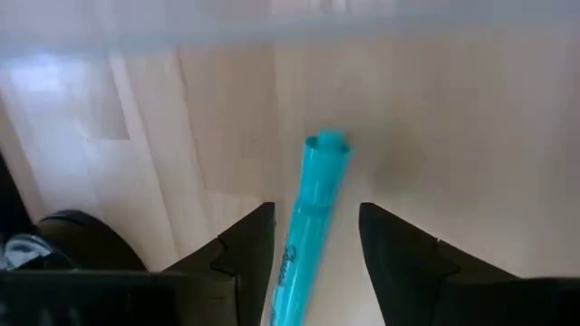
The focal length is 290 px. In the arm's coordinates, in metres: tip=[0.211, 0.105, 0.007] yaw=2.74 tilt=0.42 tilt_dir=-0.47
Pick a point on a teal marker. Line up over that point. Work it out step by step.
Teal marker: pixel (312, 222)
Going straight down, the gripper lands at: (326, 208)
Error right in the image ≈ -0.005 m
Error up in the image ≈ -0.005 m
Image right, in the arm's axes = (cos(yaw), sin(yaw)) = (cos(2.74), sin(2.74)) = (-0.920, 0.391)
Image up, in the arm's axes = (-sin(yaw), cos(yaw)) = (-0.391, -0.920)
Move = error right * image right + error up * image up = -0.005 * (-0.920, 0.391) + (-0.005) * (-0.391, -0.920) = (0.007, 0.003) m
New position = tip + move = (0.211, 0.105) + (0.007, 0.003) = (0.218, 0.108) m
Length of the move = sqrt(0.007^2 + 0.003^2) = 0.008 m
Lined up to begin with (within 0.02 m)? 0.008 < 0.02, so yes
